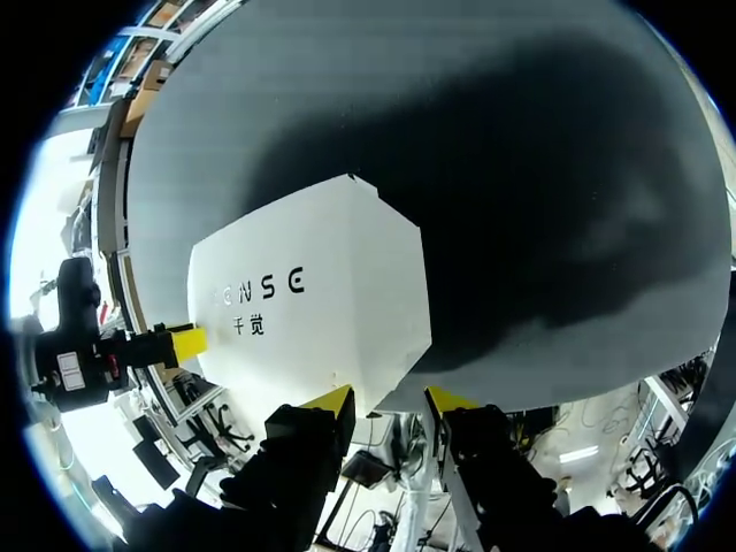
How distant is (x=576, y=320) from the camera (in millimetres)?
147

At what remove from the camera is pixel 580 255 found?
0.442ft

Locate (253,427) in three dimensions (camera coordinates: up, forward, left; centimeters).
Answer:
(-125.1, 178.7, 124.2)

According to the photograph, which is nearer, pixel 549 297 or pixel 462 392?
pixel 549 297

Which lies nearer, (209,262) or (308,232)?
(308,232)

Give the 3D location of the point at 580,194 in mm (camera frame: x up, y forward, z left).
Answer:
(73, 123, -143)

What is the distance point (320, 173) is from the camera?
17.5 centimetres

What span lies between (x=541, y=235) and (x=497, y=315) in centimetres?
6.8

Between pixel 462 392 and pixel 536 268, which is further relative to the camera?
pixel 462 392

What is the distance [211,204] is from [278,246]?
0.178 meters

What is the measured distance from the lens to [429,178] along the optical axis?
0.506 feet

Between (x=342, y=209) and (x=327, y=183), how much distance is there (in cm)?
2.3

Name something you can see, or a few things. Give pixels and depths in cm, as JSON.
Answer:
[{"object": "box", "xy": [321, 300], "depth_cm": 13.3}]

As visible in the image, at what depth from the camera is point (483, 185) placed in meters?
0.145

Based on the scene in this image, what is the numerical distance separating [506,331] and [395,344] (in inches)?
3.68

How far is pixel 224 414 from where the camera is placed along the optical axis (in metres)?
1.941

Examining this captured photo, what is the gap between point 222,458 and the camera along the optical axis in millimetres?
1533

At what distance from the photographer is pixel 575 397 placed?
161 mm
